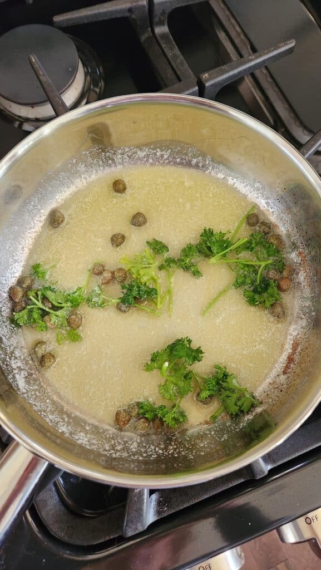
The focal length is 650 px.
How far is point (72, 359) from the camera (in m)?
0.56
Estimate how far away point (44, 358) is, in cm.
55.0
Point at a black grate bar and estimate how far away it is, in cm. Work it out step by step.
Position in the image: (241, 68)
Edges: (199, 89), (295, 43)
Size in pixels = sqrt((295 - 199)**2 + (89 - 43)**2) = 106 px
Physical size ~ 8.5 cm
Depth = focal length * physical size / size in pixels = 650 * 8.5 / 106 = 52.1 cm
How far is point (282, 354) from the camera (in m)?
0.56
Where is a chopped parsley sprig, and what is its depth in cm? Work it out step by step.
Position in the image: (192, 381)
Edges: (144, 370), (258, 403)
Size in pixels = sqrt((258 - 144)**2 + (403 - 370)**2) = 119 px
Physical size ~ 9.9 cm
Depth = focal length * physical size / size in pixels = 650 * 9.9 / 119 = 54.1 cm
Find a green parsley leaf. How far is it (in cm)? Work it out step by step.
Position in the image: (174, 355)
Edges: (144, 364), (200, 348)
Size in pixels = sqrt((200 - 144)**2 + (364 - 348)**2) = 58 px
Physical size ~ 4.8 cm
Depth = focal length * physical size / size in pixels = 650 * 4.8 / 58 = 53.8 cm
